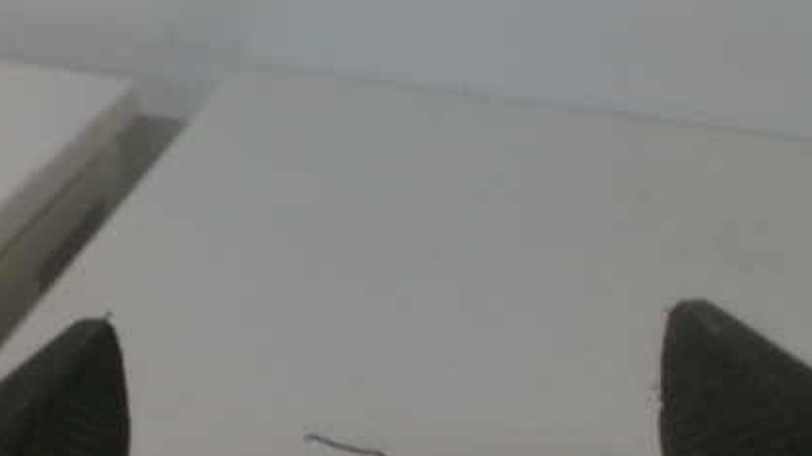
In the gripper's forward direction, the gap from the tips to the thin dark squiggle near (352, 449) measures 0.175 m.
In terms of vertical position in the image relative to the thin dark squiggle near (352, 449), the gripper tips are further up.
